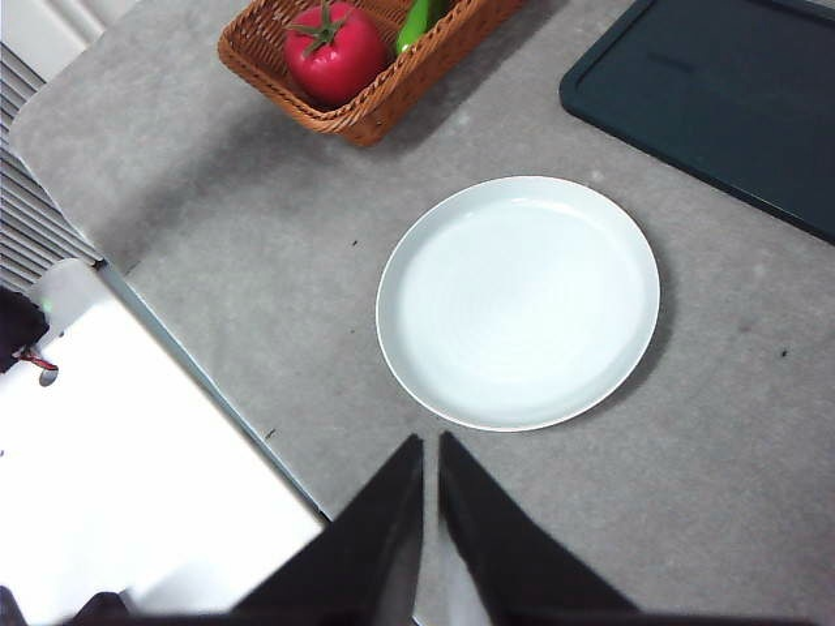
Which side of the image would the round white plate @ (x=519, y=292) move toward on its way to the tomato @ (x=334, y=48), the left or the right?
Left
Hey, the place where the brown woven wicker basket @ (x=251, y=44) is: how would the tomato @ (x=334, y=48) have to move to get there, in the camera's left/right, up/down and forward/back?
Left by 8.5 centimeters, up by 3.0 centimeters and forward by 5.9 centimeters
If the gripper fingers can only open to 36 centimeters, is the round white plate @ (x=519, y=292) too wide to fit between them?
No
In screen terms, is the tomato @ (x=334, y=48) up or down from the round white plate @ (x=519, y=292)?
Up
